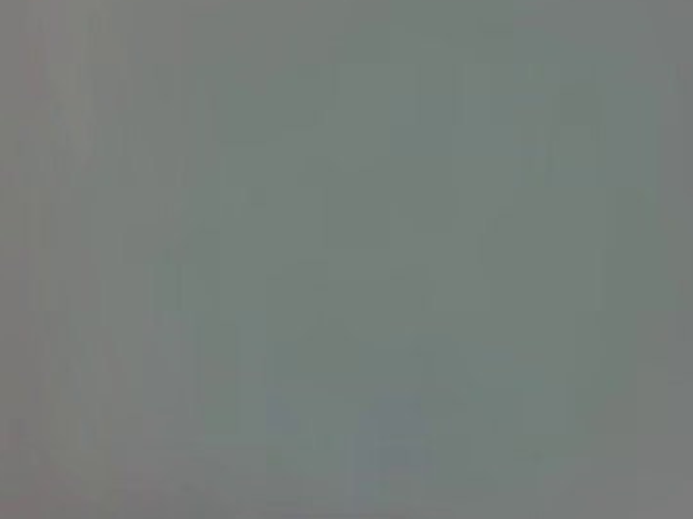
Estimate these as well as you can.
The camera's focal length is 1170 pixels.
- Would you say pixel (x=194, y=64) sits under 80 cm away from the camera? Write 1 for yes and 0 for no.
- 1
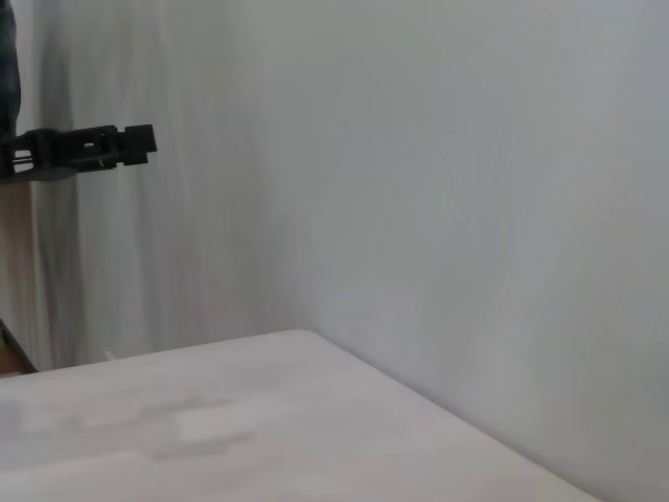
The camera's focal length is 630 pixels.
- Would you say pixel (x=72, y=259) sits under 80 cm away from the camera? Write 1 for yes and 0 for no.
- 0
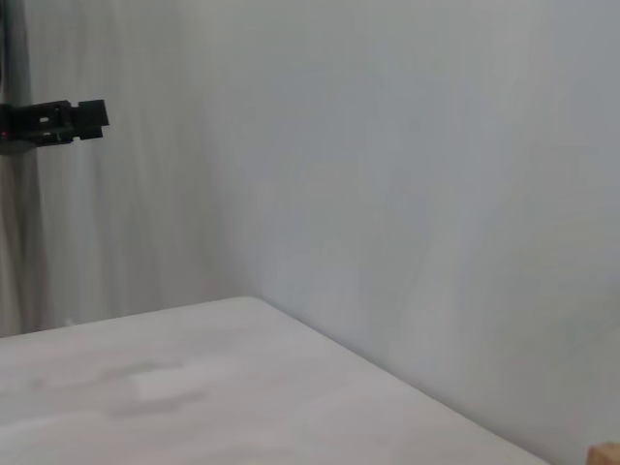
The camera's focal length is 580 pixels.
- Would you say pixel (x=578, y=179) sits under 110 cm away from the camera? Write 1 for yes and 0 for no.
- 1
